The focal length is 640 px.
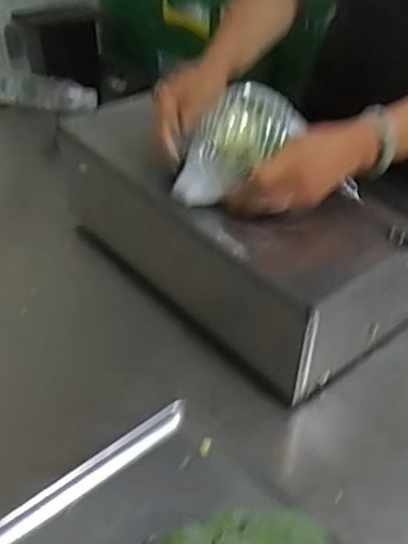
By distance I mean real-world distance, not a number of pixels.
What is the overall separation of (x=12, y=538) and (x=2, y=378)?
2.339 feet

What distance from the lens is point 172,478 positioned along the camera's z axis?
567 mm

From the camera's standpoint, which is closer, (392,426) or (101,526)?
(101,526)

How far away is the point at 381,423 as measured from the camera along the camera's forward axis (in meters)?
0.76

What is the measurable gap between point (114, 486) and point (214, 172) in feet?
1.24

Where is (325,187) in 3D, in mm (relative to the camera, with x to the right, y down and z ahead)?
(154, -105, 794)

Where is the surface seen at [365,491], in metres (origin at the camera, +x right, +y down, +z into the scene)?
(0.179, 0.244, 0.681)

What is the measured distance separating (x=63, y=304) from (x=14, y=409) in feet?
0.69

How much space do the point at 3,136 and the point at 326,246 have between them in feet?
2.63

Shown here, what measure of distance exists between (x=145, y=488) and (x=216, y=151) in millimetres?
395

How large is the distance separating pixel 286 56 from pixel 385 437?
38.45 inches

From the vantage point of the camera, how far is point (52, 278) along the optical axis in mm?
1197

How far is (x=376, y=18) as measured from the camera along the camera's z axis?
1.00 m

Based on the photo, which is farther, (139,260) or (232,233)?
(139,260)

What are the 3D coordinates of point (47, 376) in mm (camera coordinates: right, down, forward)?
(-280, 193, 1206)

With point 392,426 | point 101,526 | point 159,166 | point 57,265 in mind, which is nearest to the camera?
point 101,526

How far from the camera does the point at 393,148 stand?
31.03 inches

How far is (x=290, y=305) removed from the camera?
70.1 centimetres

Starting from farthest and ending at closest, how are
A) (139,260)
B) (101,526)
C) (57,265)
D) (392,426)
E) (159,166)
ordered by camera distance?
(57,265), (139,260), (159,166), (392,426), (101,526)

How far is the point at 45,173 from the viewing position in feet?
4.41

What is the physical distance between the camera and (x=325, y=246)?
81.4 centimetres

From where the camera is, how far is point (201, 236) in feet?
2.72

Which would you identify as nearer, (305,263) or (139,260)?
(305,263)
